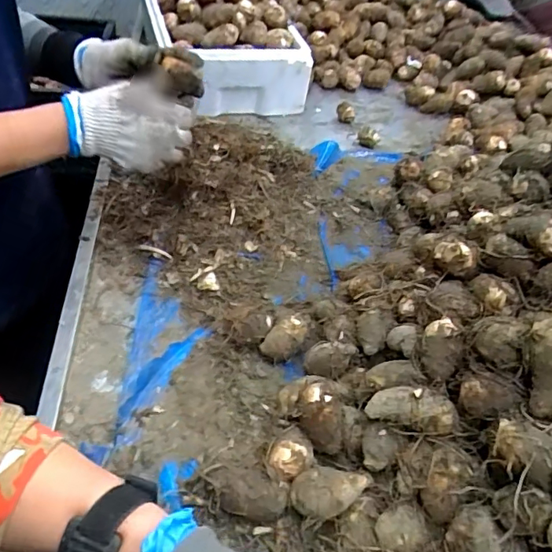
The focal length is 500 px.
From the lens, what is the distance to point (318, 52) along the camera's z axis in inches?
46.12

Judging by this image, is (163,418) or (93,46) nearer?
(163,418)

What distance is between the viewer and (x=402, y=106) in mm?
1153

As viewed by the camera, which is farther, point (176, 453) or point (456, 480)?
point (176, 453)

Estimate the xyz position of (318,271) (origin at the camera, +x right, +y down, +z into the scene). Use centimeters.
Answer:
(6.0, -0.6, 70.4)

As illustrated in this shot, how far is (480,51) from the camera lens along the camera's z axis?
1225 millimetres

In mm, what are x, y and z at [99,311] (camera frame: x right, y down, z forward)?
(-216, 44, 612)

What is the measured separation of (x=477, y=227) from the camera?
544 mm

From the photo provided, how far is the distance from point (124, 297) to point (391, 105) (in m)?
0.81

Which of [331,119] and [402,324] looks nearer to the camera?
[402,324]

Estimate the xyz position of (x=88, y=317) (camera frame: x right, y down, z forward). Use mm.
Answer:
(-227, 50, 605)

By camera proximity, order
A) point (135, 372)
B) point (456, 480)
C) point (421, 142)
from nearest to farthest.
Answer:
1. point (456, 480)
2. point (135, 372)
3. point (421, 142)

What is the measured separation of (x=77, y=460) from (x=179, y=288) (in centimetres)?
34.4

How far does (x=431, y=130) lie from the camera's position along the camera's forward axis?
1080 millimetres

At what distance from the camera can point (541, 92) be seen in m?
1.15

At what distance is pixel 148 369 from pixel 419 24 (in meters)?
1.26

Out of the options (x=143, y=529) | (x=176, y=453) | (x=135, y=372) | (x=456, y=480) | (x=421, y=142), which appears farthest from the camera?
(x=421, y=142)

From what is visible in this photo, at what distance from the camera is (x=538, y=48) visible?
4.189 ft

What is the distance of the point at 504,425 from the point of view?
1.255 ft

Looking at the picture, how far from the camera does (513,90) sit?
1.15m

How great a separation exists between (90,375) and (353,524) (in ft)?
1.03

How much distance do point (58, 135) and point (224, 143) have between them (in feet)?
1.07

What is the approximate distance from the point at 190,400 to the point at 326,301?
0.21 m
